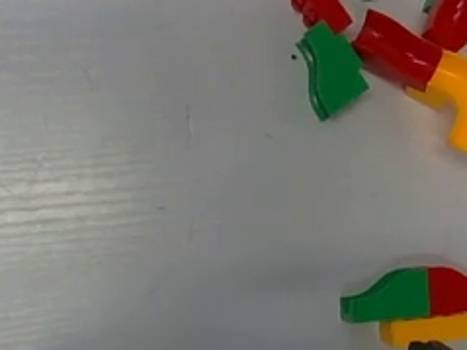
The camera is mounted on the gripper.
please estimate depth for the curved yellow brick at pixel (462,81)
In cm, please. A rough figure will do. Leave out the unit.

29

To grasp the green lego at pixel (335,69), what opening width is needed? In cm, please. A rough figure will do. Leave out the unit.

2

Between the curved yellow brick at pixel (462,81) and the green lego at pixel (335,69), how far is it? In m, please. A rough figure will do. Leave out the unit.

0.05

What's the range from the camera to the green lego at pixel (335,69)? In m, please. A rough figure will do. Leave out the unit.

0.29

